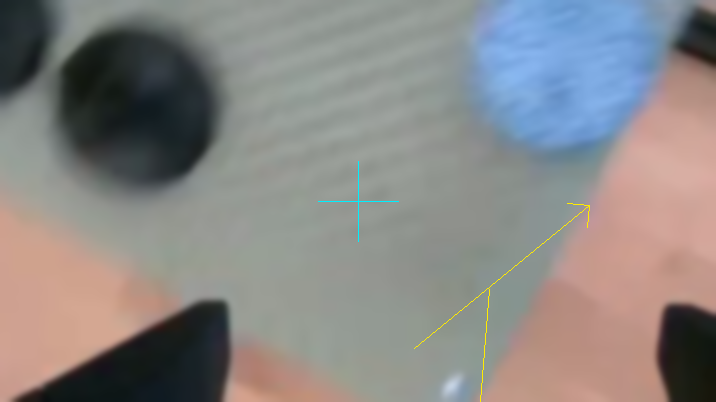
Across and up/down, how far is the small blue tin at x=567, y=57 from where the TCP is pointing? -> Jog 48 millimetres to the right and 23 millimetres up.
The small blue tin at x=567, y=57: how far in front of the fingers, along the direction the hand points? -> 137 millimetres from the fingertips.
